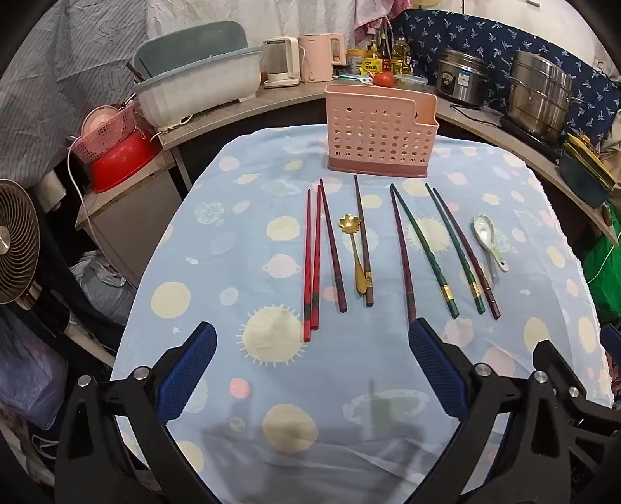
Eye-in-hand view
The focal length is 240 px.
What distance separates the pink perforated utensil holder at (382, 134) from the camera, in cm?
~33.3 cm
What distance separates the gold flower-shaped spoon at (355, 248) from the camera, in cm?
~29.2 cm
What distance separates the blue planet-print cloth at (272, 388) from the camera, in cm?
~18.8 cm
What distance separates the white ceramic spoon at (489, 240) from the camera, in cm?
~27.9 cm
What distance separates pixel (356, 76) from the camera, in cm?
~84.4 cm
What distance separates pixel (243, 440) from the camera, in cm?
~15.4 cm
